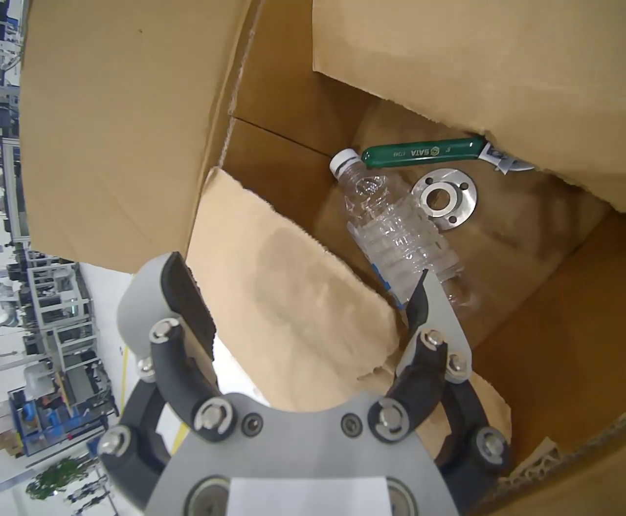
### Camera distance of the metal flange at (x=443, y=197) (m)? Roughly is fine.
Roughly 0.22 metres.

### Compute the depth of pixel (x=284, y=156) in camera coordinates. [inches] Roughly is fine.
About 9 inches.

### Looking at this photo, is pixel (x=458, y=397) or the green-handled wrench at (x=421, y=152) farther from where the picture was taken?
I'd go with the green-handled wrench at (x=421, y=152).

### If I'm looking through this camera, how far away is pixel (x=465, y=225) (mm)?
Its depth is about 210 millimetres.

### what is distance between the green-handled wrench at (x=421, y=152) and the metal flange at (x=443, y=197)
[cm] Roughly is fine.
I get 5 centimetres.

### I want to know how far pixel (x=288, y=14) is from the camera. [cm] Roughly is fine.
Around 15 centimetres.

